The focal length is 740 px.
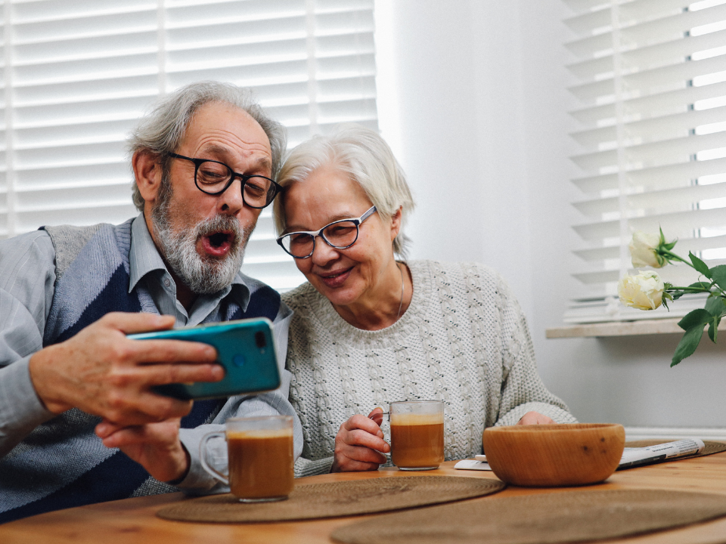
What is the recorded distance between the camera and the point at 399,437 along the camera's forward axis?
116 cm

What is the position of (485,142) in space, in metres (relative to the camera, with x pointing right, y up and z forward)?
(0.34, 0.36, 2.02)

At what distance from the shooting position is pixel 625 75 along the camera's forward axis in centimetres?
189

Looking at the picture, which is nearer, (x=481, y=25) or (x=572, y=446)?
(x=572, y=446)

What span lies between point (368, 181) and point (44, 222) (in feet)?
3.73

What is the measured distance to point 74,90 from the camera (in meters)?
2.21

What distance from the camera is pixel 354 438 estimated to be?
1.24m

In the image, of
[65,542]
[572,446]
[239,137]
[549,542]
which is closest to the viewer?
[549,542]

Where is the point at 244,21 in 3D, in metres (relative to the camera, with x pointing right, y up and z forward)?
(-0.34, 0.72, 2.11)

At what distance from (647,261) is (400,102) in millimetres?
930

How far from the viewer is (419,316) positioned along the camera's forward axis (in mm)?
1661

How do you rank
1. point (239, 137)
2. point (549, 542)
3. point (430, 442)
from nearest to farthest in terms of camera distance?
point (549, 542)
point (430, 442)
point (239, 137)

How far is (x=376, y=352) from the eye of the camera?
1.60 m

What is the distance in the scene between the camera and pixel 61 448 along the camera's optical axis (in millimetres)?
1263

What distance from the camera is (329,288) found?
156 cm

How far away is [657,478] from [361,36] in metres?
1.49

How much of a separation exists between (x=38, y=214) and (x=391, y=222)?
1.14m

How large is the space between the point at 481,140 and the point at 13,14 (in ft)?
4.72

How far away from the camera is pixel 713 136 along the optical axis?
5.72 ft

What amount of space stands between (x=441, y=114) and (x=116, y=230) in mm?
948

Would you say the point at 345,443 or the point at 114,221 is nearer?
the point at 345,443

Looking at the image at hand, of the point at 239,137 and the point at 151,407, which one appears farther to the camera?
the point at 239,137

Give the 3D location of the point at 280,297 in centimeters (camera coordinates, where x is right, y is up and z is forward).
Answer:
(-18, -6, 164)
